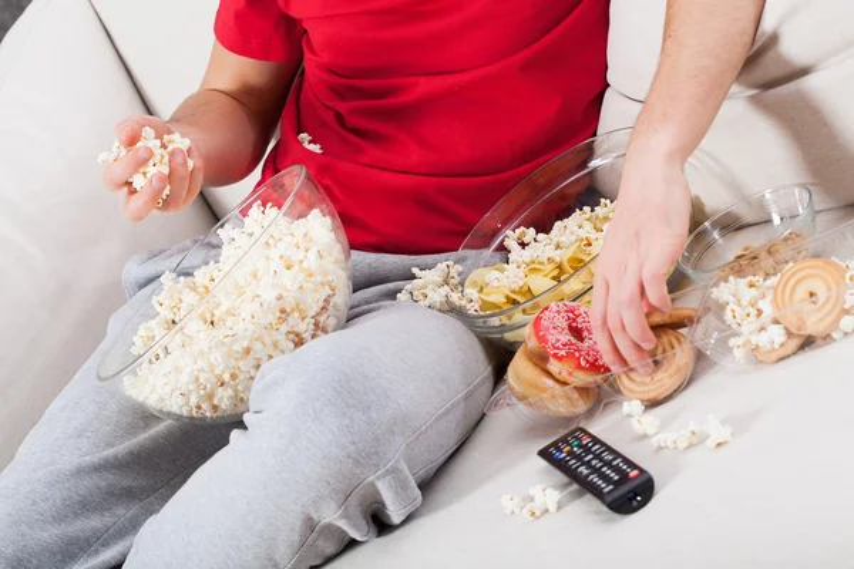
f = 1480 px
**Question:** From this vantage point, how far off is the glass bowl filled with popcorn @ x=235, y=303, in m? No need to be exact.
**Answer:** 1.35 metres

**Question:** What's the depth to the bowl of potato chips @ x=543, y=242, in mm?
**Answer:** 1532 millimetres

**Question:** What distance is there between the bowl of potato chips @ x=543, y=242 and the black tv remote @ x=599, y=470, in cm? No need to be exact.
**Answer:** 37 centimetres

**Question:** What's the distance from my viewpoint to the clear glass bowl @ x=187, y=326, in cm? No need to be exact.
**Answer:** 134 centimetres

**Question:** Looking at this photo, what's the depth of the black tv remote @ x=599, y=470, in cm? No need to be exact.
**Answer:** 122 centimetres

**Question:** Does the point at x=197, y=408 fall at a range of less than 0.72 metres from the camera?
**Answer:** no

